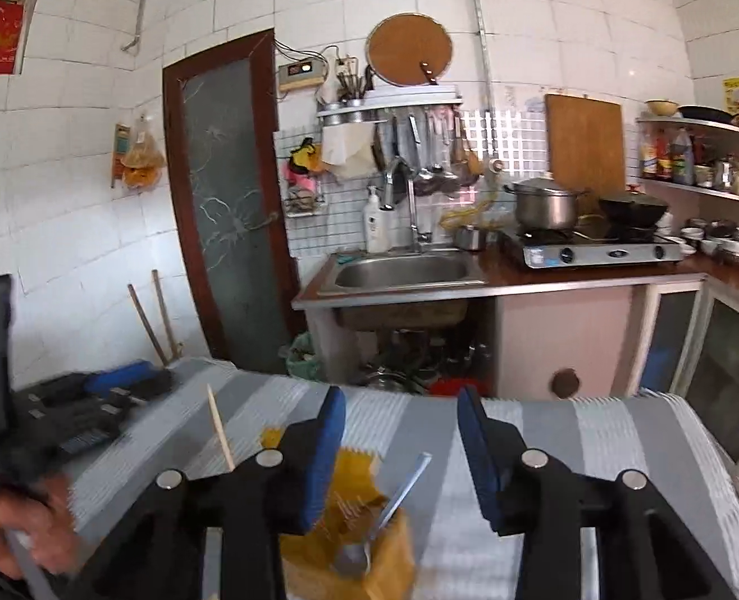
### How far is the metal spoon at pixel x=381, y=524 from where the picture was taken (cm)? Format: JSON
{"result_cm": 21}

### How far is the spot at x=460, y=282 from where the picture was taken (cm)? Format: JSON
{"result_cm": 102}

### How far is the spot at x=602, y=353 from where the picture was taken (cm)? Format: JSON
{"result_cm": 109}

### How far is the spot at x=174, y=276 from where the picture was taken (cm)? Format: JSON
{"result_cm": 172}

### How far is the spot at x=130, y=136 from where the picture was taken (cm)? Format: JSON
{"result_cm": 136}

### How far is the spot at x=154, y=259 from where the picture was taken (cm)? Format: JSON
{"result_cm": 169}

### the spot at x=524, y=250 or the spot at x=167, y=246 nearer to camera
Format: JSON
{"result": "spot at x=524, y=250"}

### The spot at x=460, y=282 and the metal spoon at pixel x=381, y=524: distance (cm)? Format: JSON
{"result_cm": 88}

